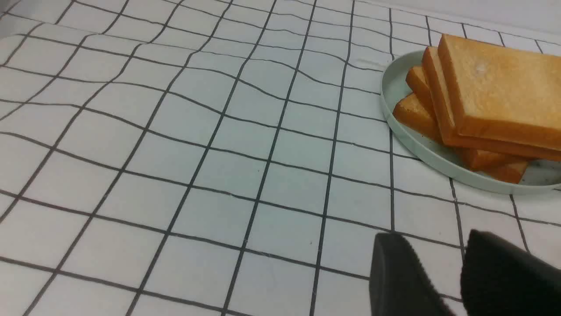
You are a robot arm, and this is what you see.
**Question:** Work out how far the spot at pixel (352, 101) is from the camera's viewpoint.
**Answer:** roughly 14.3 in

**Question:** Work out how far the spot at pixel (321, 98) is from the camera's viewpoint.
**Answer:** roughly 14.1 in

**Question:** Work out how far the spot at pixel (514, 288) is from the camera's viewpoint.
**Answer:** roughly 3.7 in

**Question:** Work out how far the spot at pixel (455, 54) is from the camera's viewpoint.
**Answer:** roughly 12.3 in

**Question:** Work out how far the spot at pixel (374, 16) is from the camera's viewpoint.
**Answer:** roughly 19.1 in

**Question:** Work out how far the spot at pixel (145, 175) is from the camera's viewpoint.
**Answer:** roughly 10.5 in

